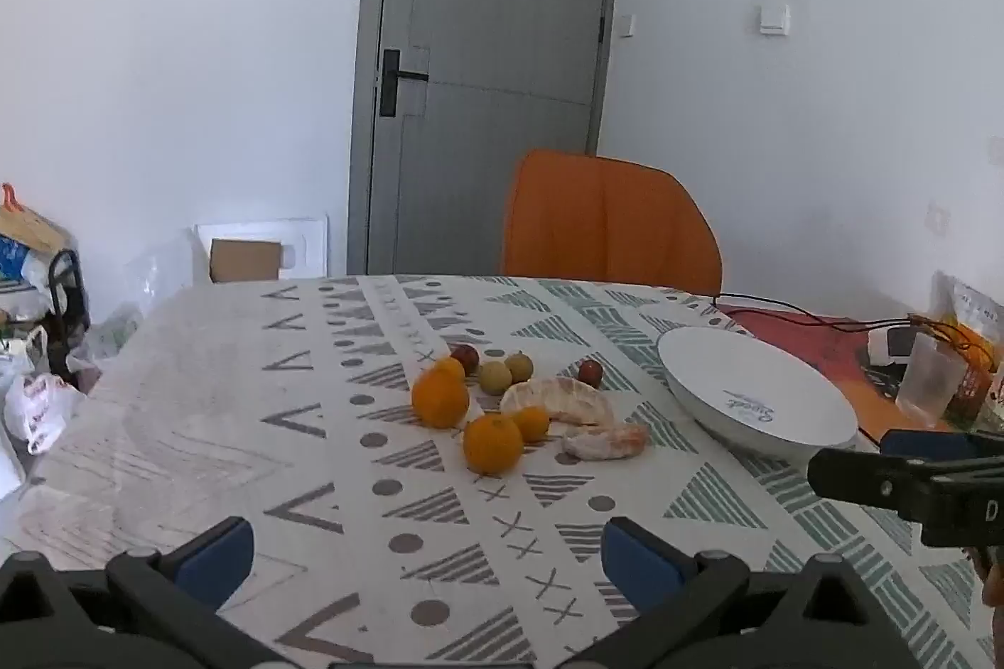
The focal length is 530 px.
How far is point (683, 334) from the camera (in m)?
0.468
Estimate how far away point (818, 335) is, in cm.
65.2
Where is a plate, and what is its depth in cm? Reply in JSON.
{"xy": [764, 400], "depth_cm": 43.3}
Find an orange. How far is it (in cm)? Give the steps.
Location: (492, 442)
Edge pixels: (492, 413), (492, 474)
Size in the image = 474 − 413 = 61 px
Actual size ≈ 3.8 cm
Distance = focal length × actual size ÷ size in the image = 530 × 3.8 ÷ 61 = 33.0 cm
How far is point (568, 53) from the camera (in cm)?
153.7
